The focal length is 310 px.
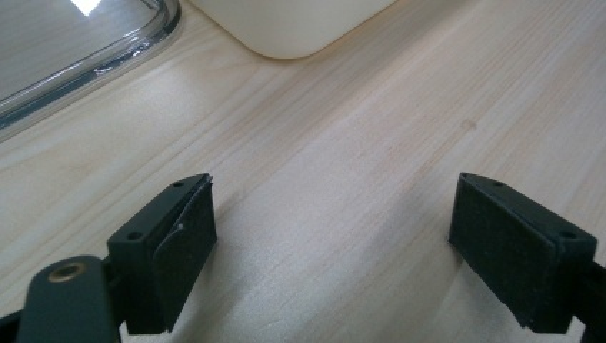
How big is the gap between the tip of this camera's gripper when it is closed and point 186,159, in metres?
0.055

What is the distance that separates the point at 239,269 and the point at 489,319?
76 mm

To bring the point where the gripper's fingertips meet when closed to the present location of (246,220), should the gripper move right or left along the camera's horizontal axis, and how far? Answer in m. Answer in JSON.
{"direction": "left", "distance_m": 0.029}

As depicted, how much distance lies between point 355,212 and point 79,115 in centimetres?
11.6

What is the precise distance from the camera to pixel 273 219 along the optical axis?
105mm

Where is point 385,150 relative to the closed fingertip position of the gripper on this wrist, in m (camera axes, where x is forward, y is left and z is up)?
(0.005, -0.022, 0.015)

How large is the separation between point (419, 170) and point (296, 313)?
6.6 cm

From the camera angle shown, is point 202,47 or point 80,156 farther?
point 202,47

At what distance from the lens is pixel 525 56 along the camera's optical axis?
0.476 ft

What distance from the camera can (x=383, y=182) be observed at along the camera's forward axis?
112 millimetres

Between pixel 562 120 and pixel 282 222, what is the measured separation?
0.122 m

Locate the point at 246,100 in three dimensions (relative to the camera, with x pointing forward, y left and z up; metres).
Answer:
(0.130, 0.024, 0.030)

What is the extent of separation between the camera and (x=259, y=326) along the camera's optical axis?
0.089 metres

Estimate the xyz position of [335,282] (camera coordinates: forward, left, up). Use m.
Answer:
(0.095, -0.010, -0.034)

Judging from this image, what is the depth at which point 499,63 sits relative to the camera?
0.143 m

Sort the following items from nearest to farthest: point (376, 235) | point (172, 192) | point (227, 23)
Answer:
1. point (172, 192)
2. point (376, 235)
3. point (227, 23)

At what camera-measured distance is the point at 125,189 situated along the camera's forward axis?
0.110 metres

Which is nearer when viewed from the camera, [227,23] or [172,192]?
[172,192]

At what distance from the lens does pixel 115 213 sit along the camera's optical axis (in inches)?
4.15

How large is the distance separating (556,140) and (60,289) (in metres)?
0.161

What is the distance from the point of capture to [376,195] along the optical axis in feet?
0.360

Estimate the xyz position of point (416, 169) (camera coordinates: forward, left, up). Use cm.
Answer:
(11.5, -4.2, 0.1)

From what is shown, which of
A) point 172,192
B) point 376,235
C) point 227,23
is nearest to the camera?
point 172,192

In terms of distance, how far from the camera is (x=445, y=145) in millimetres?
120

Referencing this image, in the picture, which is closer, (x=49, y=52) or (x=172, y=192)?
(x=172, y=192)

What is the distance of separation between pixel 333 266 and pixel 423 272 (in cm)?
2.8

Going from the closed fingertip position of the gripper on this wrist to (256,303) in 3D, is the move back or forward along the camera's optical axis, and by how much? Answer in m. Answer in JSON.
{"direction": "back", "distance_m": 0.021}
